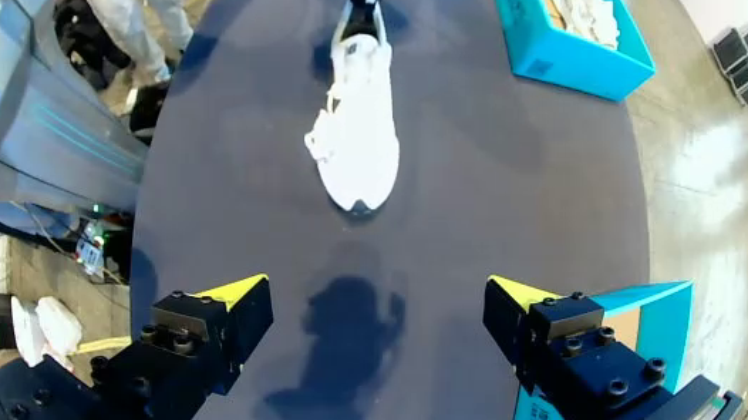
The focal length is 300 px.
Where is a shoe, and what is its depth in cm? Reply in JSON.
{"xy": [351, 141], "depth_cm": 34.5}
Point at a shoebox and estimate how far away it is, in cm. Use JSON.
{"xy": [548, 53], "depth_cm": 42.4}
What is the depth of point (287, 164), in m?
0.424
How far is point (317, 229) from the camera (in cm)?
40.1
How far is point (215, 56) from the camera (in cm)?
47.3
